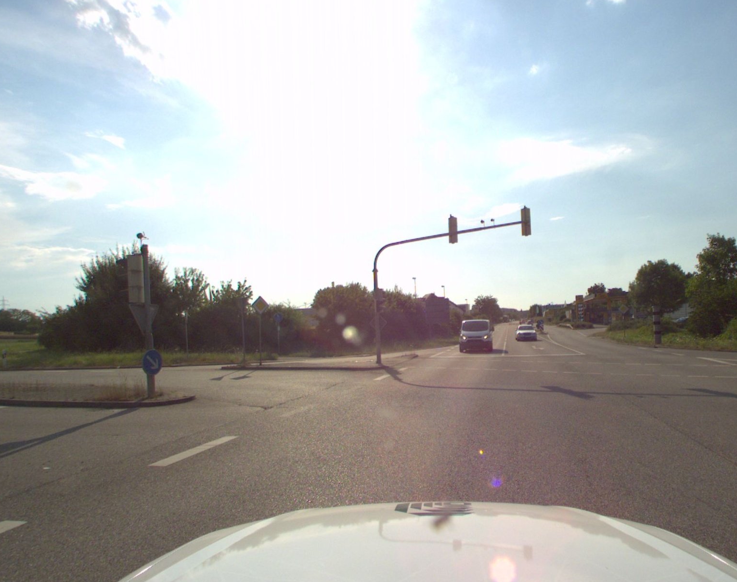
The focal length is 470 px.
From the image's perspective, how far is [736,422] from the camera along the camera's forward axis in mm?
6211

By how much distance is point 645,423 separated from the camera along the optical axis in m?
6.50

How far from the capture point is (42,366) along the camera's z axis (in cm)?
2821

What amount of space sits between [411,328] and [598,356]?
27.8 m

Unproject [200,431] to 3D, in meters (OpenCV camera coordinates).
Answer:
(-2.55, 2.16, 7.51)

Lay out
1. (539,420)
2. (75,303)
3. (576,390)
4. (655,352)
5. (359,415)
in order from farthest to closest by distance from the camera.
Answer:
1. (75,303)
2. (655,352)
3. (576,390)
4. (359,415)
5. (539,420)

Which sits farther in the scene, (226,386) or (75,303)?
(75,303)

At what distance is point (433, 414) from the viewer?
7.93m

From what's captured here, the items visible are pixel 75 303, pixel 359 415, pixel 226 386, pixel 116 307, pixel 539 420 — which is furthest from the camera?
pixel 75 303

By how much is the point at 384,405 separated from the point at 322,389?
12.0 feet

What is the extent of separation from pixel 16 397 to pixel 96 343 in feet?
108

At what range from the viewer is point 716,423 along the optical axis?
20.5 ft

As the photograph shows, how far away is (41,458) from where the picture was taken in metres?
6.45

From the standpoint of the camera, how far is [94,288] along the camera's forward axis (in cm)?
4889

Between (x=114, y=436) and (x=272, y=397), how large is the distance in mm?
4117

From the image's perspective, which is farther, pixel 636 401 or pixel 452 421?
pixel 636 401

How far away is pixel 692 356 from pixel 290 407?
17.2 meters

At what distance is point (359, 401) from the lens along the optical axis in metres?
10.1

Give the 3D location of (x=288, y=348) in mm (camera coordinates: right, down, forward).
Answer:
(-5938, 4474, 37110)

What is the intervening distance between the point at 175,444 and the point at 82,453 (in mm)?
1111

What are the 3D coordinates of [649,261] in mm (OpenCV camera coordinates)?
(34154, -3622, 52978)

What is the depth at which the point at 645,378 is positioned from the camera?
38.8ft
